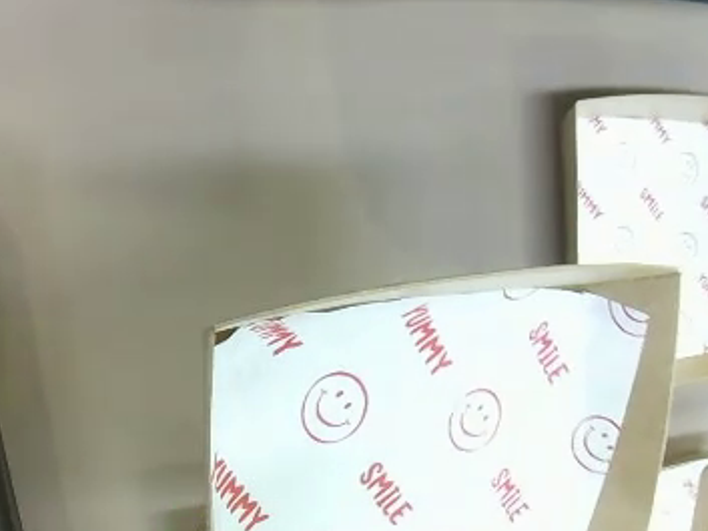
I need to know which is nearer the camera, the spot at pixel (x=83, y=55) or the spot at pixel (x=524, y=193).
the spot at pixel (x=83, y=55)
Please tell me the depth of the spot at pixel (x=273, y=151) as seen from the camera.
32.7 cm
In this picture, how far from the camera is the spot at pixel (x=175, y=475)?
33.9 cm
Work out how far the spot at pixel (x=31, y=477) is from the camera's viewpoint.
32.4 cm
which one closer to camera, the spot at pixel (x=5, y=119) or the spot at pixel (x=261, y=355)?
the spot at pixel (x=261, y=355)
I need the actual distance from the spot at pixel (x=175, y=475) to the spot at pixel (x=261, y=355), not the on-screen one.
22.3 cm
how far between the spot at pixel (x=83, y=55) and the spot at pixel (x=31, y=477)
20.7 cm
